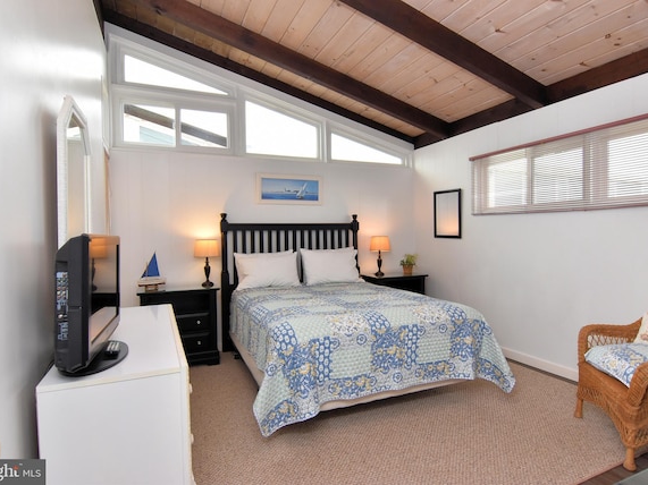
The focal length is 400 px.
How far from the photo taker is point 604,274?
3.09 metres

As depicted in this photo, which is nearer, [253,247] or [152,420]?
[152,420]

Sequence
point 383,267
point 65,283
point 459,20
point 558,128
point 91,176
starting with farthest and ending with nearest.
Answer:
point 383,267 → point 558,128 → point 459,20 → point 91,176 → point 65,283

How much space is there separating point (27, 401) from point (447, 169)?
4328 millimetres

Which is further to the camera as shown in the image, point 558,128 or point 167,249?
point 167,249

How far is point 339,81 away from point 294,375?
294cm

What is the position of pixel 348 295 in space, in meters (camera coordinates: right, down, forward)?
(0.22, 0.47, 3.56)

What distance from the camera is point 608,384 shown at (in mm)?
2264

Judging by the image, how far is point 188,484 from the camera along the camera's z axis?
1528mm

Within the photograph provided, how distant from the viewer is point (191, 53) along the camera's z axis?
4.26 metres

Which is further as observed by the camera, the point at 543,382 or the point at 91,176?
the point at 543,382

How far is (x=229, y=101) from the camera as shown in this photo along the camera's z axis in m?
4.40

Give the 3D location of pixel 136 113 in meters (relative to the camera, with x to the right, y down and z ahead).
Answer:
(-1.88, -1.29, 4.08)

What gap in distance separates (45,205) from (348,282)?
310 centimetres

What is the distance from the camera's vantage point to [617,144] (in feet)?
9.78

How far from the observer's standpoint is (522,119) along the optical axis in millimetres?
3735

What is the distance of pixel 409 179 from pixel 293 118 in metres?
1.68

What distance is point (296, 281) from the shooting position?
13.6ft

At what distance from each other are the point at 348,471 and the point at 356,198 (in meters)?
3.36

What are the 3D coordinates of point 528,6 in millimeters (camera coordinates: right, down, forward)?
(1339, -1551, 2618)

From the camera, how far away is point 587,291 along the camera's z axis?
10.5 ft

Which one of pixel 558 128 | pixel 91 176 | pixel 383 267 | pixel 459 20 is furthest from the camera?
pixel 383 267

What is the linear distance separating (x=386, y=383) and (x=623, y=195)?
2.24 m
